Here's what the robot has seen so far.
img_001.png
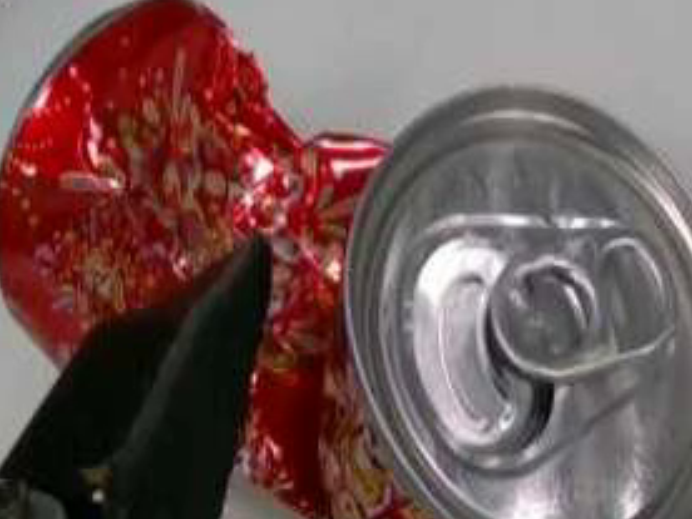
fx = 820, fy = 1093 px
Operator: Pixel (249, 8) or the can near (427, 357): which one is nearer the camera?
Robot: The can near (427, 357)
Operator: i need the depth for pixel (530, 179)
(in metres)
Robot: 0.123 meters
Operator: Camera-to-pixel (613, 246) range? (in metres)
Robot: 0.117 meters
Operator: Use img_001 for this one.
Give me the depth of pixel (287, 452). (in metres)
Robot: 0.127 meters
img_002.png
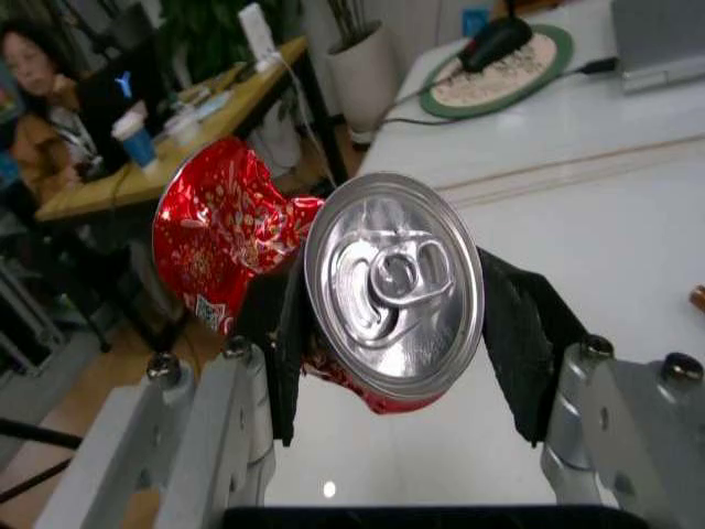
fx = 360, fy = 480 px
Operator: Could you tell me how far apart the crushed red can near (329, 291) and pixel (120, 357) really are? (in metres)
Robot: 2.207 meters
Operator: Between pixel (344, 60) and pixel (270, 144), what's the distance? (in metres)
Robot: 0.675 meters
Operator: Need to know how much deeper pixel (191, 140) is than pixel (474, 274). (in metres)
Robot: 1.046 meters
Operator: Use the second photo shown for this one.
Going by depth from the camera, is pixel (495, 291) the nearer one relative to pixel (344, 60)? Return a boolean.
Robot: True
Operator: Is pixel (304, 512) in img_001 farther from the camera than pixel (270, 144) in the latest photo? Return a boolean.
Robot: False
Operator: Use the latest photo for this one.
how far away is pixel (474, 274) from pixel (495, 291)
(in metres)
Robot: 0.007 meters
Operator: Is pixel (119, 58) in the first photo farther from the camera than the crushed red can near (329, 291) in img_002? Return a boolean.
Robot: True
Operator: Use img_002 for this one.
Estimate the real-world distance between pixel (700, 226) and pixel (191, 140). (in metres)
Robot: 1.223 meters
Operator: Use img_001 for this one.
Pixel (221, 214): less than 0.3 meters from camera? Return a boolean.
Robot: True
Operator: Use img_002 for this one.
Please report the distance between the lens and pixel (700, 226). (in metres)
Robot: 0.253 meters
